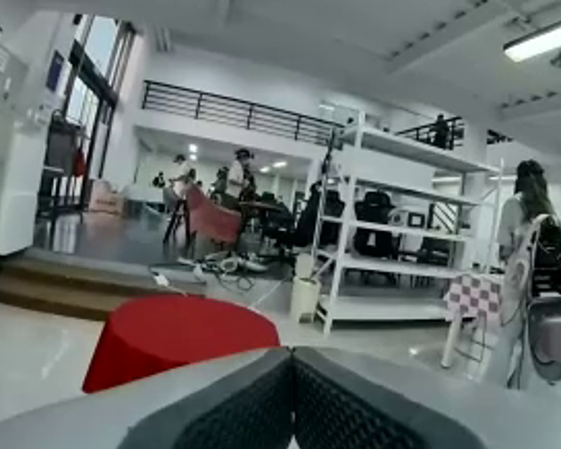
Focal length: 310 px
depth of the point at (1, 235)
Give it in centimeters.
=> The camera is 194.2 centimeters from the point at (1, 235).
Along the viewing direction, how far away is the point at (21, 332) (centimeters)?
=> The depth is 154.0 centimeters.
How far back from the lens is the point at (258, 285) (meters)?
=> The point at (258, 285) sits about 2.950 meters away.
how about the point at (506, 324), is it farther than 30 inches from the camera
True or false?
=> True.
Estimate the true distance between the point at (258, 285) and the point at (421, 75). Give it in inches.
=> The distance is about 116.8 inches.
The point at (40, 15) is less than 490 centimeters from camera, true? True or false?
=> True.
